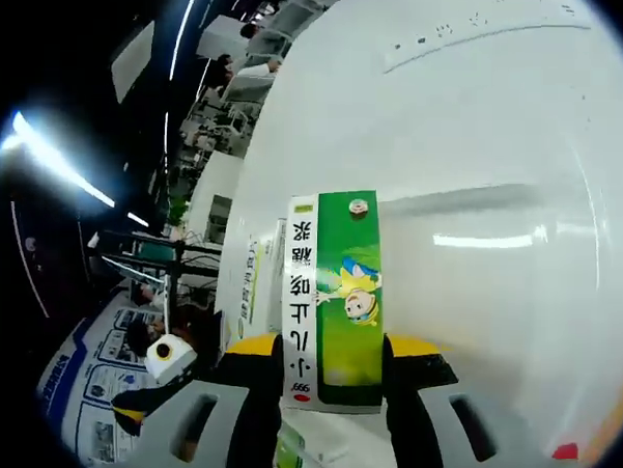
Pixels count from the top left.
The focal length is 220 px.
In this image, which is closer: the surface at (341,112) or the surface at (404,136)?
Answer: the surface at (404,136)
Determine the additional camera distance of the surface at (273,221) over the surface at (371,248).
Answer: approximately 0.163 metres
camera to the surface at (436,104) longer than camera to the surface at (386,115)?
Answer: nope
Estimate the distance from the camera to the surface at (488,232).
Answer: approximately 0.078 metres
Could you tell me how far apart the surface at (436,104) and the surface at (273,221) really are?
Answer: approximately 0.210 metres
